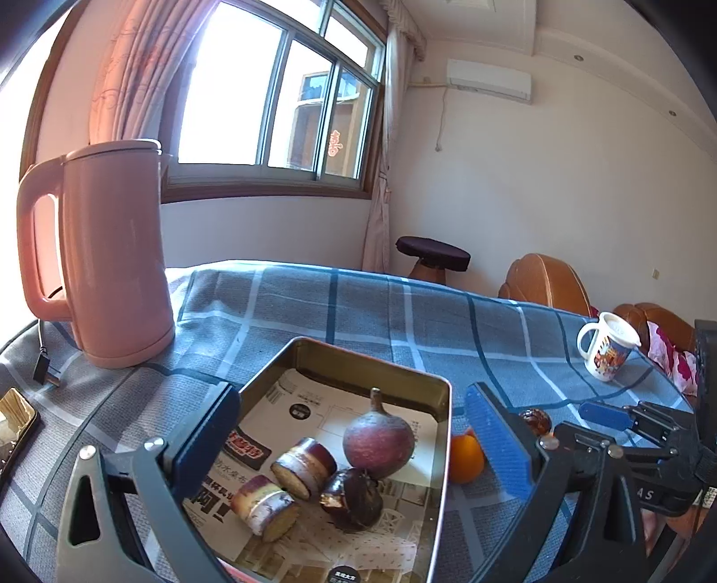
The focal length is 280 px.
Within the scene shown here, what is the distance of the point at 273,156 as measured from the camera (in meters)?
1.314

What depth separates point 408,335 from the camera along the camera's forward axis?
349 millimetres

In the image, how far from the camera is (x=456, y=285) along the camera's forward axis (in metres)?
2.431

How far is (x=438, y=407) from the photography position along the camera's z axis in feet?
0.761

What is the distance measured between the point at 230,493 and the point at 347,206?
2.067 meters

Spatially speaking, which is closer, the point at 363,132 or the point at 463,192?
the point at 363,132

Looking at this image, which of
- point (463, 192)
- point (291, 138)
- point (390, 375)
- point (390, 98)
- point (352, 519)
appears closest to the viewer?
point (352, 519)

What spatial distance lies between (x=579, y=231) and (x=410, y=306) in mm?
2422

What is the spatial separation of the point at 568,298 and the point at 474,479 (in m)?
1.284

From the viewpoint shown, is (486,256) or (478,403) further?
(486,256)

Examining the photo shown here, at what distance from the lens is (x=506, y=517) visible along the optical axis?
136 millimetres

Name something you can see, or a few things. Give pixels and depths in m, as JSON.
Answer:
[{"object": "dark round fruit", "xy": [353, 498], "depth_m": 0.128}, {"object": "round purple fruit", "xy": [378, 440], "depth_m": 0.161}, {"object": "pink kettle", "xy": [116, 259], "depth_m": 0.192}]

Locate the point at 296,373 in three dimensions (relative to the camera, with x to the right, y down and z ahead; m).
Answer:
(-0.053, 0.065, 0.262)

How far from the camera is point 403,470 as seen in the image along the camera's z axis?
182mm

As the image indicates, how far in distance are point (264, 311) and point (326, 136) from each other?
1662 mm

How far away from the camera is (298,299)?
34.9 cm

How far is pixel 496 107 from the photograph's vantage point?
5.566 feet

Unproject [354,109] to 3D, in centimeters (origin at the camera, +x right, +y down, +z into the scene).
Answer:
(2.9, -158.0, 177.8)
